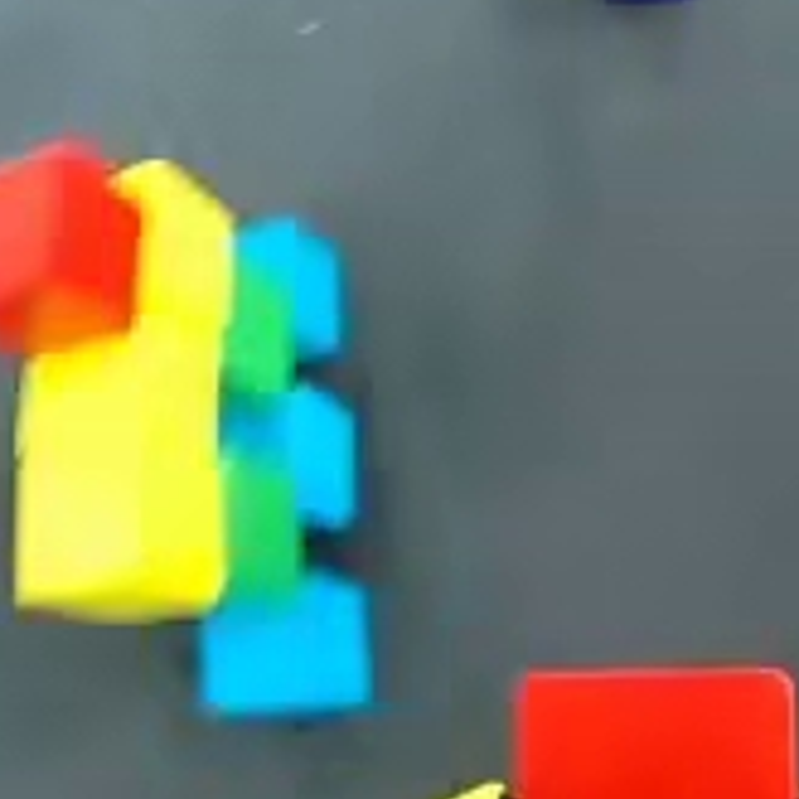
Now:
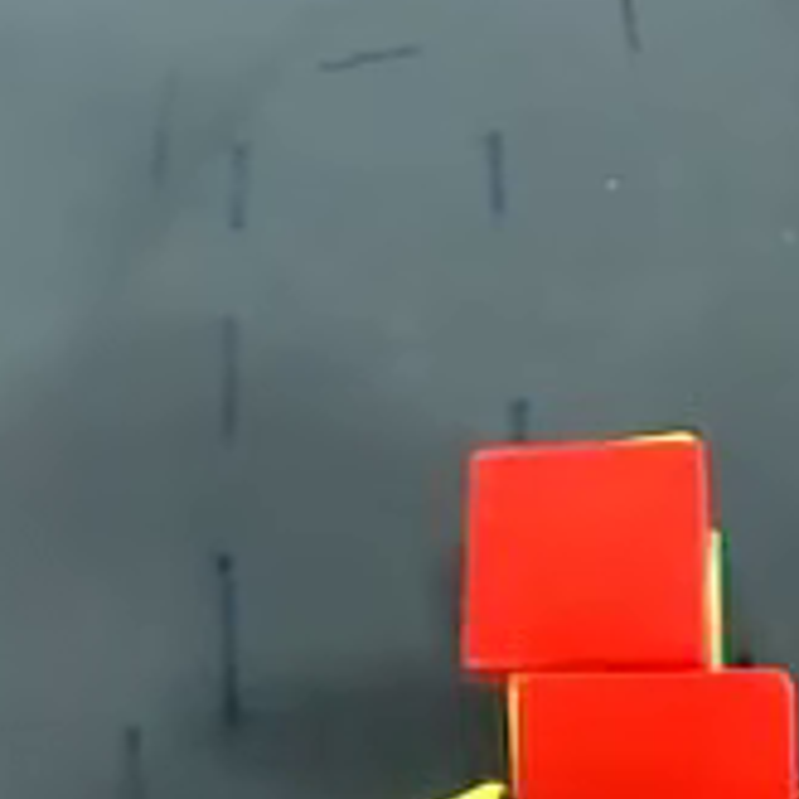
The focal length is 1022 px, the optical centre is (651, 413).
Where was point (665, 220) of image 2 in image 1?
[344, 52]
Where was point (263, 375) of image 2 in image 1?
hidden
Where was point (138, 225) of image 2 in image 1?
out of view
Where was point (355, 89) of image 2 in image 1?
out of view
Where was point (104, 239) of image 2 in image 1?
out of view
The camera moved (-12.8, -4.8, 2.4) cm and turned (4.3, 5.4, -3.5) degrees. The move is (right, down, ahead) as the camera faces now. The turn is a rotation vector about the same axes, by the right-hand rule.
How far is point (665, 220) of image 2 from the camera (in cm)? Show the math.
In image 1: (344, 52)
Lens distortion: too large to triangulate
Depth ≈ 28.5 cm
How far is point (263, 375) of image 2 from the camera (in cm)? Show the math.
In image 1: hidden, so can't triangulate
Depth ≈ 27.6 cm
